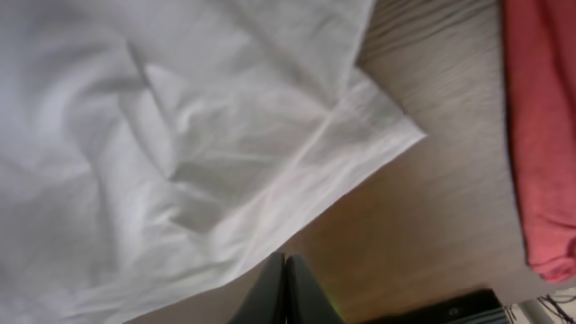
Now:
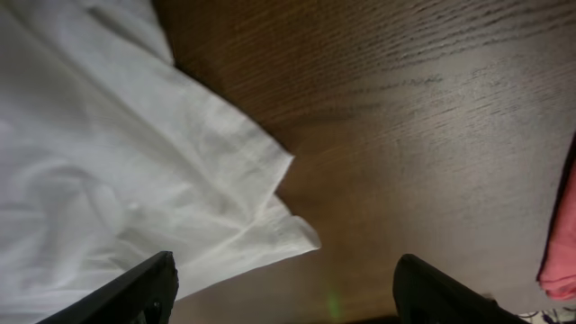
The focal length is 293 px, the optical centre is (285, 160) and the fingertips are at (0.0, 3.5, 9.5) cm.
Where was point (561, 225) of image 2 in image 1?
[528, 207]
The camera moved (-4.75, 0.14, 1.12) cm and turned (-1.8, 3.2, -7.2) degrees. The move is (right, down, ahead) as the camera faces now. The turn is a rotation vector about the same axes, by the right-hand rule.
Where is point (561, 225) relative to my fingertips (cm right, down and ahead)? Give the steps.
Match in image 1: (528, 207)
Lens distortion: small
With the camera's turn undone = (528, 207) rotated by (1.8, -3.2, 7.2) degrees = (494, 223)
Parallax in x = 494 - 561 = -67 px
Pixels from centre = 494 - 285 = 209 px
Depth = (focal length · move right - pixels from centre · move ahead) / parallax = (293 · (-4.75) - 209 · 1.12) / (-67) = (-1391.75 - 234.08) / (-67) = -1625.83 / (-67) = 24.3 cm
Right of the camera ≈ 23.2 cm
Down from the camera ≈ 5.4 cm
From the fingertips = (right, down, depth) - fingertips = (23.2, 5.4, 24.3) - (0.0, 3.5, 9.5) = (23.2, 1.9, 14.8) cm
Is that point where the fingertips would close? no
